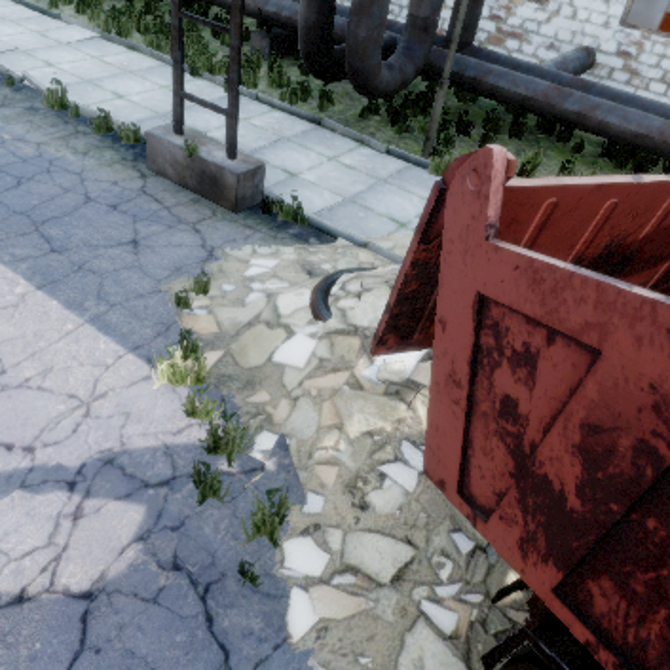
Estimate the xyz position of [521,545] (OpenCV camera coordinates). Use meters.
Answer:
(0.85, 0.96, 2.80)

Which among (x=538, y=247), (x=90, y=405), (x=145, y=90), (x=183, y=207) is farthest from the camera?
(x=145, y=90)

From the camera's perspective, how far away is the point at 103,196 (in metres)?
8.14

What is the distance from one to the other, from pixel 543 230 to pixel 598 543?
1.98m

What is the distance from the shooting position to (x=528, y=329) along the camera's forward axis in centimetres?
263

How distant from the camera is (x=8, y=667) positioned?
3.68 metres

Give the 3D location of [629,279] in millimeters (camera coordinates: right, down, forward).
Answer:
(2156, -406, 4501)

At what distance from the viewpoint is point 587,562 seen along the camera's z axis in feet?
8.07

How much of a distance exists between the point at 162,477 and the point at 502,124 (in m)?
10.8

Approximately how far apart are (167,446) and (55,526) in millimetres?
1050

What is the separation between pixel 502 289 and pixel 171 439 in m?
3.45

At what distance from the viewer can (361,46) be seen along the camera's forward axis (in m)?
9.36

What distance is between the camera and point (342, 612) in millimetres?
4203

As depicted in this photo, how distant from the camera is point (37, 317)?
6.11 metres

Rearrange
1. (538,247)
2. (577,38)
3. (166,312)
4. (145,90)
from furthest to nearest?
(577,38), (145,90), (166,312), (538,247)

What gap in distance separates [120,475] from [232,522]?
3.32 ft

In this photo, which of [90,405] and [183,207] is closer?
[90,405]

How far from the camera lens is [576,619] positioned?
8.24 feet

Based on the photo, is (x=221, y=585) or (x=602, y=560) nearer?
(x=602, y=560)

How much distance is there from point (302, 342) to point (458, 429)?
8.76 ft

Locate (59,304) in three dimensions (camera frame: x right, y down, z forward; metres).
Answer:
(-2.89, -0.32, 6.31)

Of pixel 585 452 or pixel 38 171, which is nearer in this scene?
pixel 585 452

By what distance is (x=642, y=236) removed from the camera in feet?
13.5
